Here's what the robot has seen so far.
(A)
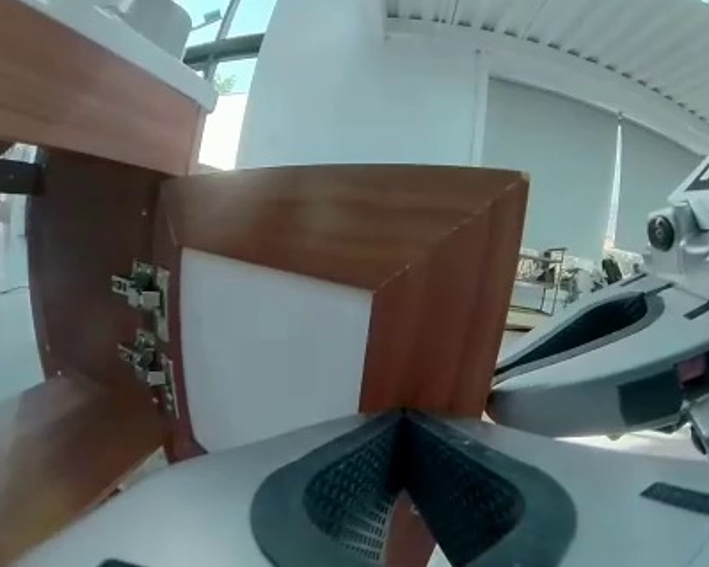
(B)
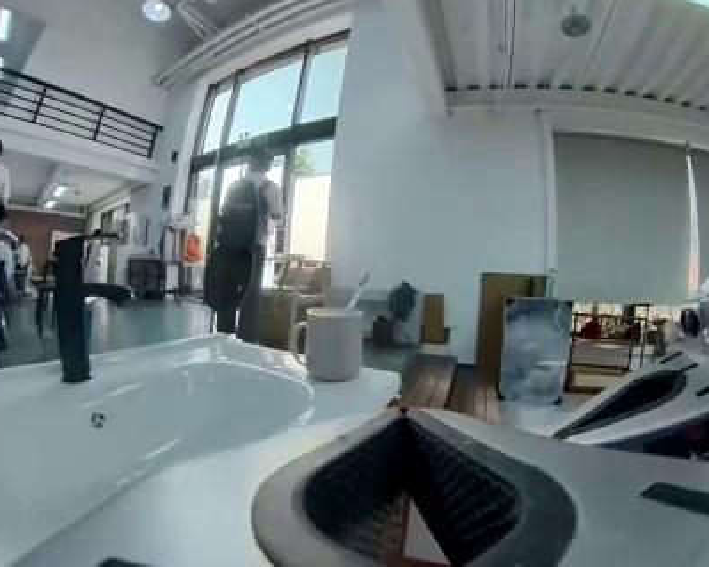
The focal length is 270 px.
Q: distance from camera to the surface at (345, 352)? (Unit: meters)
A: 0.40
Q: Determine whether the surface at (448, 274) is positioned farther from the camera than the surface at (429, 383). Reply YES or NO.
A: YES.
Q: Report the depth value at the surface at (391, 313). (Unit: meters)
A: 2.66
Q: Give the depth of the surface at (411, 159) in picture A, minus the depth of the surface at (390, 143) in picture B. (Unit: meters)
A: -0.45
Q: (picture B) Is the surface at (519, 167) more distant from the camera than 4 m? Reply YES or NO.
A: NO.
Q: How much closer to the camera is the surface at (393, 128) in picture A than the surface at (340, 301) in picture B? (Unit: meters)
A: 0.64
